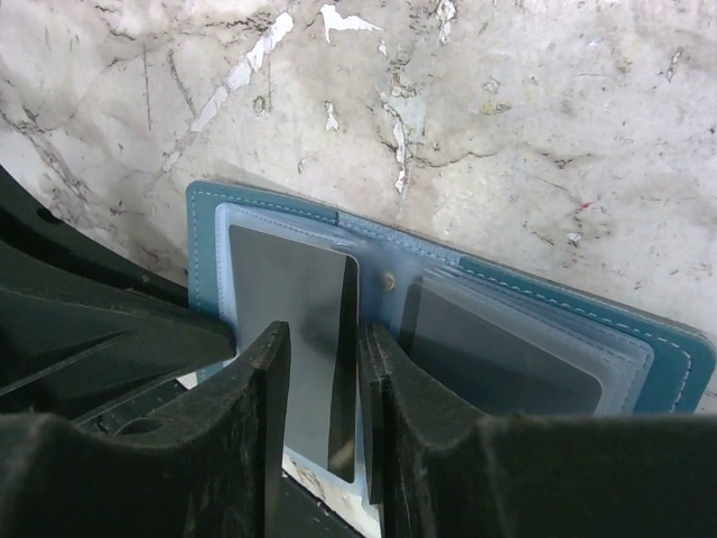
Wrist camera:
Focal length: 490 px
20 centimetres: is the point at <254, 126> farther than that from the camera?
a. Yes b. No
b
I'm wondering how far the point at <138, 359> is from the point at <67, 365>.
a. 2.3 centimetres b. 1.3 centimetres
a
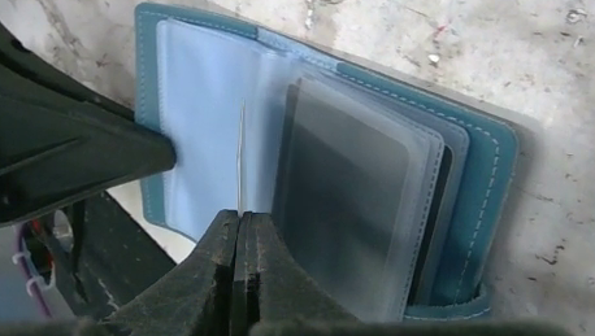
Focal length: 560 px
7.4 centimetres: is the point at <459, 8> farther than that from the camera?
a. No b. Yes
b
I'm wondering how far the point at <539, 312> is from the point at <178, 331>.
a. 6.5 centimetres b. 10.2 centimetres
b
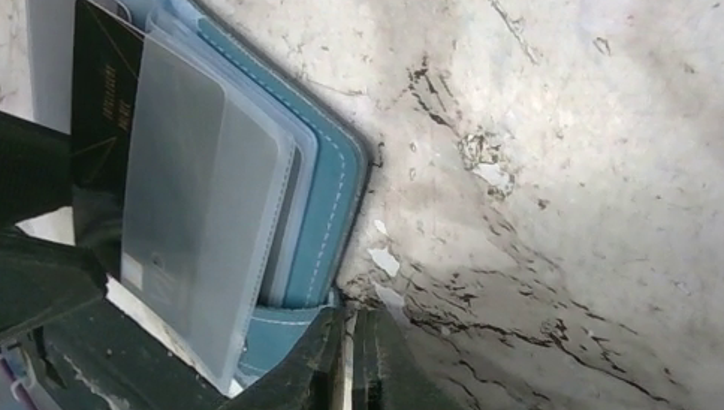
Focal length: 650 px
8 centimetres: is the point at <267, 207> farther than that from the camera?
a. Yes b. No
a
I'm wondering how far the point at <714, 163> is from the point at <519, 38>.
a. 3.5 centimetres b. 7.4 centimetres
a
